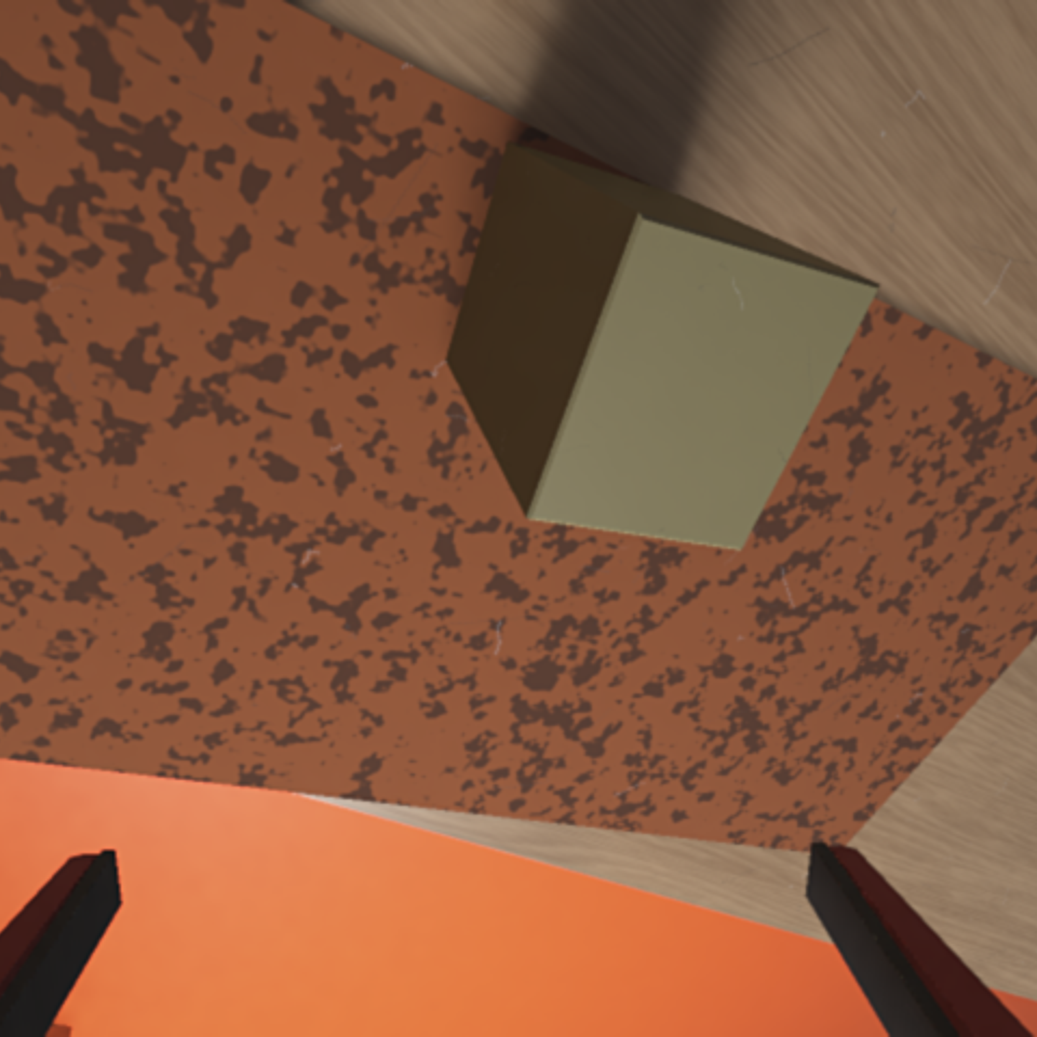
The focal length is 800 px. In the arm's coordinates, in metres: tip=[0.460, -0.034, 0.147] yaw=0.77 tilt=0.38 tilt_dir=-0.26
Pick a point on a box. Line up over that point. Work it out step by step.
Box: pixel (642, 351)
Spot straight below the gripper: (354, 388)
Error right in the picture ≈ 0.049 m
Error up in the picture ≈ 0.042 m
Picture right, in the arm's axes = (cos(yaw), sin(yaw)) = (cos(0.77), sin(0.77)) = (0.718, 0.696)
Picture up, in the arm's axes = (-sin(yaw), cos(yaw)) = (-0.696, 0.718)
Move = error right × picture right + error up × picture up = 0.049 × (0.718, 0.696) + 0.042 × (-0.696, 0.718) = (0.006, 0.064) m
Goal = tip + move = (0.460, -0.034) + (0.006, 0.064) = (0.466, 0.030) m
Distance to move = √(0.006² + 0.064²) = 0.064 m
Lined up before the move (within 0.02 m)? 0.064 ≥ 0.02, so no
